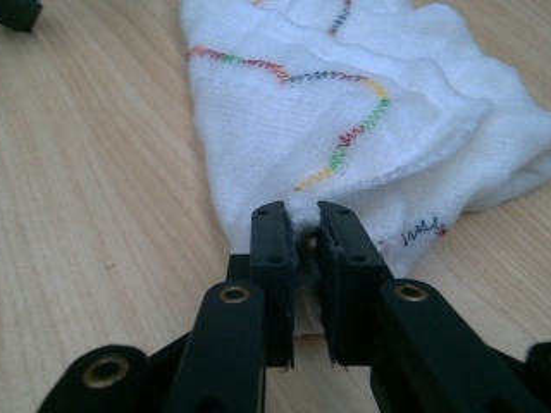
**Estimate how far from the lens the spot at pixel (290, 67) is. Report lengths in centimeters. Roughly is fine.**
It's roughly 13 cm from the lens.

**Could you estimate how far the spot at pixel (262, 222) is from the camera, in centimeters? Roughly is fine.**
About 9 cm.

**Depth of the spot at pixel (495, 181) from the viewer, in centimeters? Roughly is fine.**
Roughly 11 cm from the viewpoint.

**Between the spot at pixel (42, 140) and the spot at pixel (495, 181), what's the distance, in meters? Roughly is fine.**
I'd say 0.16 m.

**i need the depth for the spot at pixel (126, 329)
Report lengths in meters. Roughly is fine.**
The depth is 0.11 m.

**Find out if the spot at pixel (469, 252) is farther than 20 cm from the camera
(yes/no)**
No.

